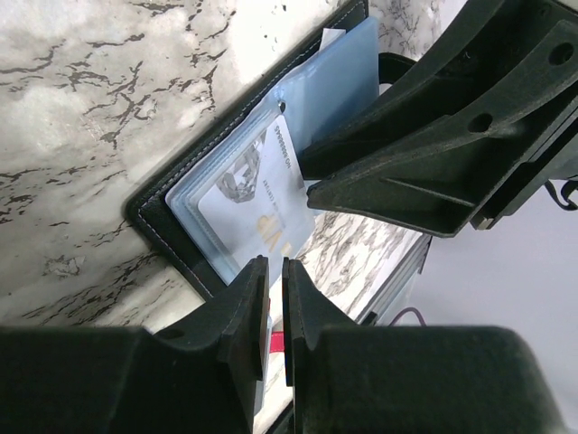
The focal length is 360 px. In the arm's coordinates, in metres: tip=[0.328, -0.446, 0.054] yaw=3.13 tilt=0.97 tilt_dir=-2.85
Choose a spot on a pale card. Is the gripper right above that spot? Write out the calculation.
Pale card: pixel (257, 203)
Spot straight below the gripper: (235, 245)
Gap right in the image ≈ 0.014 m
Gap up in the image ≈ 0.016 m
Image right, in the arm's axes = (cos(yaw), sin(yaw)) = (cos(3.13), sin(3.13)) = (-1.000, 0.012)
Image up, in the arm's axes = (-sin(yaw), cos(yaw)) = (-0.012, -1.000)
Move = gap right × image right + gap up × image up = 0.014 × (-1.000, 0.012) + 0.016 × (-0.012, -1.000) = (-0.014, -0.016) m
New position = tip + move = (0.328, -0.446) + (-0.014, -0.016) = (0.314, -0.462) m
Length of the move = √((-0.014)² + (-0.016)²) = 0.021 m
Lined up (within 0.02 m)? 0.021 ≥ 0.02, so no
